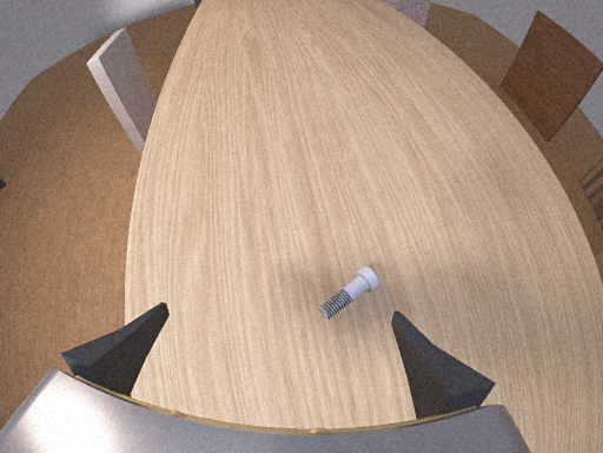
> I'd like the distance from the camera to the bolt @ (350,291).
A) 0.077 m B) 0.166 m
B) 0.166 m
> Depth reading at the point at (563,179)?
A) 1.201 m B) 2.069 m
A) 1.201 m
> Estimate how far from the lens the point at (179,327) is.
A) 0.167 m B) 0.080 m
A) 0.167 m
> please estimate depth for the point at (360,386)
A) 0.214 m B) 0.151 m
B) 0.151 m
